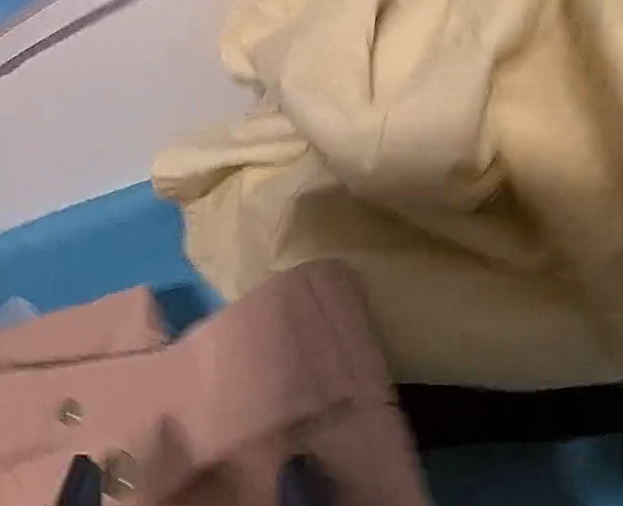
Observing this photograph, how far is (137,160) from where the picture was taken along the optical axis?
31.0 cm

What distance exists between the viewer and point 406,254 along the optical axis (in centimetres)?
16.7

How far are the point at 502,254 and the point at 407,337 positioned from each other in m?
0.036

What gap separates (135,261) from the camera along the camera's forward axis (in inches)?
13.37

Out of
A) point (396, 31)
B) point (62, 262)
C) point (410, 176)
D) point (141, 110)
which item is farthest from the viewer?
point (62, 262)

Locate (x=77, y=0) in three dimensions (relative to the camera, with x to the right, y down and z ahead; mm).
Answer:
(-103, -122, 247)

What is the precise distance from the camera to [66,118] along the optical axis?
0.295m

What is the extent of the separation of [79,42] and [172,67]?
0.159 ft

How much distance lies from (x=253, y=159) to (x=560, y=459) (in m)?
0.151

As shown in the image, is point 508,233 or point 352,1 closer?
point 508,233

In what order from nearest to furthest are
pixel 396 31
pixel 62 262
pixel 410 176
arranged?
pixel 410 176 < pixel 396 31 < pixel 62 262

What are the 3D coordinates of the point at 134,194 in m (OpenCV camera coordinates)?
(-0.098, -0.034, 0.324)

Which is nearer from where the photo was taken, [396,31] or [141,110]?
[396,31]

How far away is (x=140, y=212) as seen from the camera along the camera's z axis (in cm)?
32.8

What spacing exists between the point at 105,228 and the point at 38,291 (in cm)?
7.9

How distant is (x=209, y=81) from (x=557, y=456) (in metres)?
0.218

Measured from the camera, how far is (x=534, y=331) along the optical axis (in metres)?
0.151

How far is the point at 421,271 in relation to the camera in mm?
164

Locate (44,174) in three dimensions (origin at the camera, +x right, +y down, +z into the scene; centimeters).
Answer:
(-15.4, -5.0, 32.5)

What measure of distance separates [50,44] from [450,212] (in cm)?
21.8

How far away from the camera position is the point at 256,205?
198 mm

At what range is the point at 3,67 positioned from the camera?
0.274 metres

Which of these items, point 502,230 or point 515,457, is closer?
point 502,230
